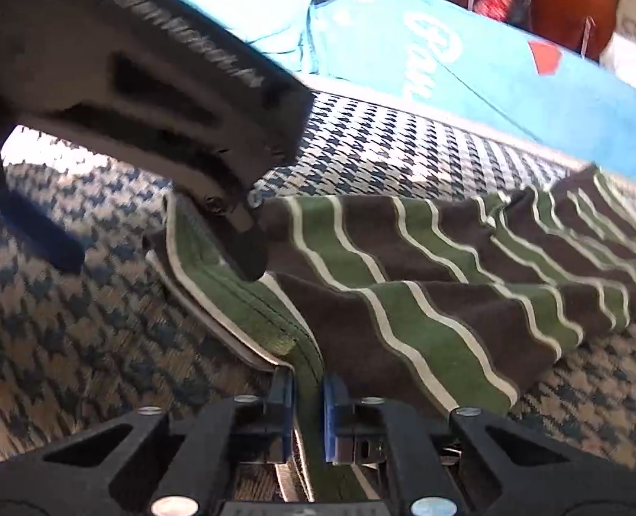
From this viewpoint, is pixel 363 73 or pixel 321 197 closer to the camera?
pixel 321 197

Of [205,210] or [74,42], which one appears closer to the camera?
[74,42]

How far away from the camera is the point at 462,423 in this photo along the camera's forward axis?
0.082 meters

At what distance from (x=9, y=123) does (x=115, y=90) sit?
0.121 feet

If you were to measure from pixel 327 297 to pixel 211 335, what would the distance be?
54mm

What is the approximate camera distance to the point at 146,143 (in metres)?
0.094

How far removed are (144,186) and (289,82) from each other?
0.224 m

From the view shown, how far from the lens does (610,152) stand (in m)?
0.548

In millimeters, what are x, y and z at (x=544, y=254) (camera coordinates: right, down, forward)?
(166, -4, 294)

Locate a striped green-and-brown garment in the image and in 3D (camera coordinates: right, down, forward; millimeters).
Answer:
(418, 291), at (49, 16, 210)

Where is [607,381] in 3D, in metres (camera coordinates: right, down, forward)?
(0.161, 0.067, 0.200)

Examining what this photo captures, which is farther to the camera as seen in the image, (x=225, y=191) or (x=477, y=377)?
(x=477, y=377)

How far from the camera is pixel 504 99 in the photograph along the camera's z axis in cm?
54.9

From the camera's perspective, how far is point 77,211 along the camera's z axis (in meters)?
0.237

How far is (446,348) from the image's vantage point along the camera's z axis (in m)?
0.180

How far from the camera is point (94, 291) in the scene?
186 mm

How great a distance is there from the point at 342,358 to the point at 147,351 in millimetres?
80

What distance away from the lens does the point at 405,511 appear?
55 mm
